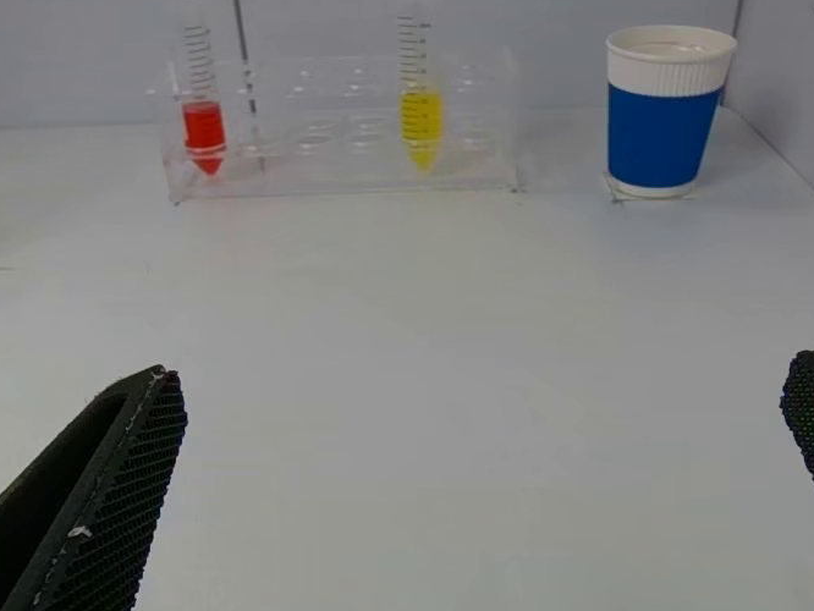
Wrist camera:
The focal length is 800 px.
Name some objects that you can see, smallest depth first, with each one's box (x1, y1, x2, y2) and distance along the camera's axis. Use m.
- blue and white cup: [606, 26, 736, 198]; 0.468 m
- tube with red liquid: [180, 0, 226, 176]; 0.530 m
- clear test tube rack: [155, 49, 519, 204]; 0.628 m

